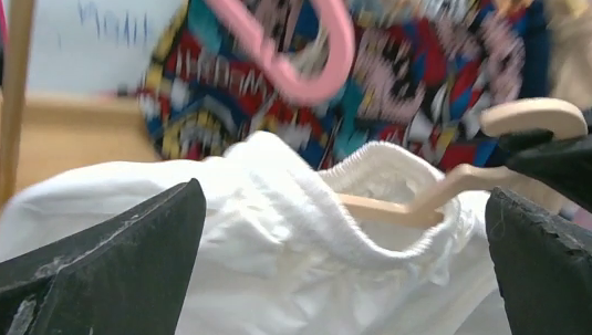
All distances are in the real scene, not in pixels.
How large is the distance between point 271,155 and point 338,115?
0.363 metres

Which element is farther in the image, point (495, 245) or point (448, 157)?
point (448, 157)

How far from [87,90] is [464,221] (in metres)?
0.600

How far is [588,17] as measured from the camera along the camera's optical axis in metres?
0.451

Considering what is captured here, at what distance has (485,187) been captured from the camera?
0.263 meters

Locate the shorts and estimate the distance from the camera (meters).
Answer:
[253, 288], 0.280 meters

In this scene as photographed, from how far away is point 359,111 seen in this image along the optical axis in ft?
1.824

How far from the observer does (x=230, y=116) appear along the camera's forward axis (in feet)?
2.477

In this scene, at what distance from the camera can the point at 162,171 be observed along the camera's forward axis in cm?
24.2

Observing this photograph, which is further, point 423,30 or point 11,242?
point 423,30

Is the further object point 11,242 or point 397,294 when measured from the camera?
point 397,294

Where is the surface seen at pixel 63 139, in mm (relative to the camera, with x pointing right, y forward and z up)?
(-307, 671, 38)

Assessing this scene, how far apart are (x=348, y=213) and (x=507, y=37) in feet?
0.909

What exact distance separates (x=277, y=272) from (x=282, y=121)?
0.394 meters

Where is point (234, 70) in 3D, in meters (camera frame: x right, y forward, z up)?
(-0.087, 0.694, 0.141)

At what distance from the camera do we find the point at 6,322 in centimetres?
7.0

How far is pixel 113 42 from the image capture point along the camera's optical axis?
716 millimetres

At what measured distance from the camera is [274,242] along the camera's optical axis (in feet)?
0.835
